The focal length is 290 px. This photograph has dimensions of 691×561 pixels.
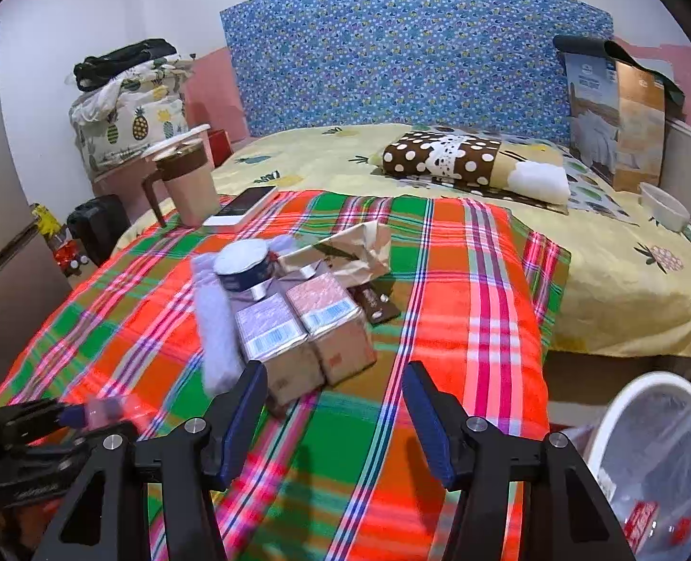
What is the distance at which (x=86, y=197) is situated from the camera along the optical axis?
96.7 cm

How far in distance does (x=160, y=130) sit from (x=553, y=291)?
4.207 ft

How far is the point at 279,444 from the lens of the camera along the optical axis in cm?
16.1

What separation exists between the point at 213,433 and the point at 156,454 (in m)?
0.02

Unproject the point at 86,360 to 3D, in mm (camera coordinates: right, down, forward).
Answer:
(-285, 84, 221)

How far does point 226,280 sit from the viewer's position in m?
0.22

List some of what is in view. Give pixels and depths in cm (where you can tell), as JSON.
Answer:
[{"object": "brown polka-dot pillow", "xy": [439, 157], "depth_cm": 63.5}, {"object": "yellow pineapple-print bedsheet", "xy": [626, 265]}]

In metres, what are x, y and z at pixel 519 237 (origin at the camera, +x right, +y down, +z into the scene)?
(0.273, -0.070, 0.403)

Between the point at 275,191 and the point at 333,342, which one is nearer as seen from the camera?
the point at 333,342

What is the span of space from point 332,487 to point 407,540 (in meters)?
0.05

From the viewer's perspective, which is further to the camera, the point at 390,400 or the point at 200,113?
the point at 200,113

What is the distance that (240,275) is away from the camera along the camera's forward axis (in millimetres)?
214

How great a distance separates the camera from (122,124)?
74.2 centimetres

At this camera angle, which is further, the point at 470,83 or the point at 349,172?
the point at 470,83

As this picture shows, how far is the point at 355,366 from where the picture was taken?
19.1cm

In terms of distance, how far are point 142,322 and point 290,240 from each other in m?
0.19

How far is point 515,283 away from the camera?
255 mm

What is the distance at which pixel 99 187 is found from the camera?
948 mm
